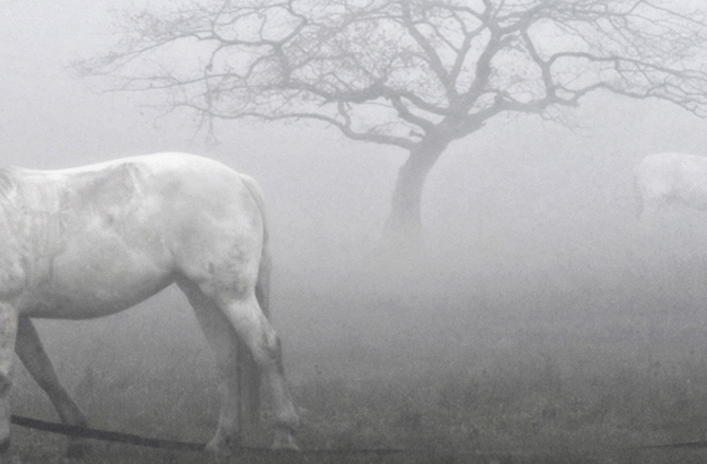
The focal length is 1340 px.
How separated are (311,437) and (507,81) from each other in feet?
55.6

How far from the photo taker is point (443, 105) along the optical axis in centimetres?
2781

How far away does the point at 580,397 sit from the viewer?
10.4 m

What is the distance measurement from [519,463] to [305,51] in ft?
55.7

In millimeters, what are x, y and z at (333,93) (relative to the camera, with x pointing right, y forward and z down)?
(-370, 24436, -2530)

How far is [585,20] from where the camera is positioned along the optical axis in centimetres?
2506

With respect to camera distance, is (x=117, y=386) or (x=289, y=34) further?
(x=289, y=34)

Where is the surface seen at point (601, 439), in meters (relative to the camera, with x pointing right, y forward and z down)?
(1.69, 9.26, 1.41)

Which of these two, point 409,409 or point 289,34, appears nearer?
point 409,409

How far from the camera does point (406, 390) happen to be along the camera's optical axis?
11.0 metres

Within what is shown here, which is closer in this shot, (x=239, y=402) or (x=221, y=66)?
(x=239, y=402)

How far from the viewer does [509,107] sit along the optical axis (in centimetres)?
2502

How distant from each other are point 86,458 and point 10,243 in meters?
1.45

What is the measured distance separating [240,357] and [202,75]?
15952 mm

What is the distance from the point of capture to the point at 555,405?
1008 centimetres

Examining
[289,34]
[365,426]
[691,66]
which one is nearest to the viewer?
[365,426]

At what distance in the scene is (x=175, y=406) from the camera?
1036 cm

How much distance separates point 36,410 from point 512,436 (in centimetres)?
358

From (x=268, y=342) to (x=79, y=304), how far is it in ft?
4.17

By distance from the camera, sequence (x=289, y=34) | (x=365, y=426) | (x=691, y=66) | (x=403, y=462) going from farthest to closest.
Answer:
(x=691, y=66) > (x=289, y=34) > (x=365, y=426) > (x=403, y=462)

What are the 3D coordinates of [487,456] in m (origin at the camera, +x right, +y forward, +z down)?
(0.80, 8.14, 1.35)

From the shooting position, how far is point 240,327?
8.90 m

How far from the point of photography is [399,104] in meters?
25.0
